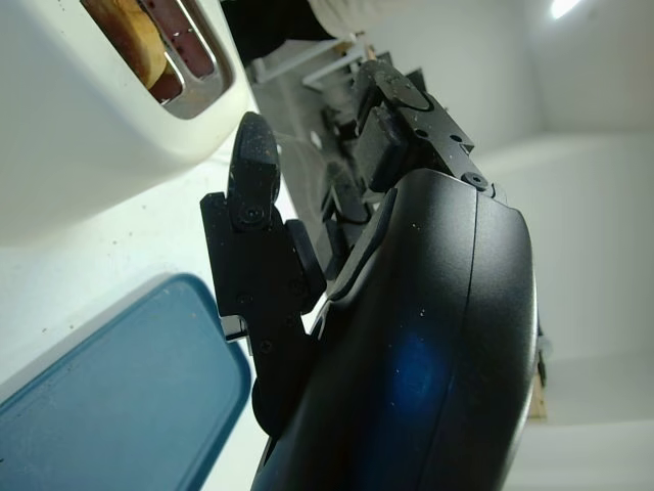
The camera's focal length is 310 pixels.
Determine whether point [28, 210] is positioned farther from the camera than point [548, 459]. Answer in JSON. Answer: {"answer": false}
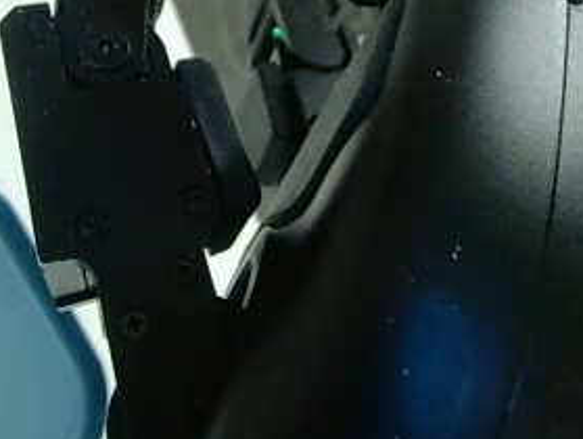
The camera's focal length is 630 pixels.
Determine whether point [458, 139] is positioned farther from the camera than point [55, 381]. Answer in JSON. Answer: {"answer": false}
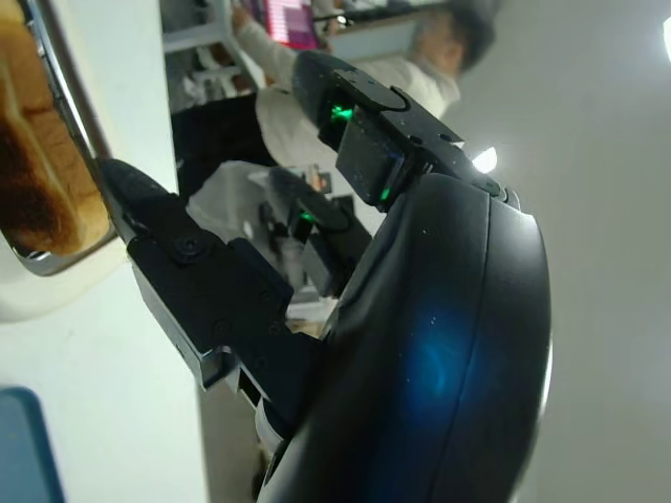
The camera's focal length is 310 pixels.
Determine whether point [16, 335] is positioned farther from the camera than point [569, 128]. Answer in JSON. Answer: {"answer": false}
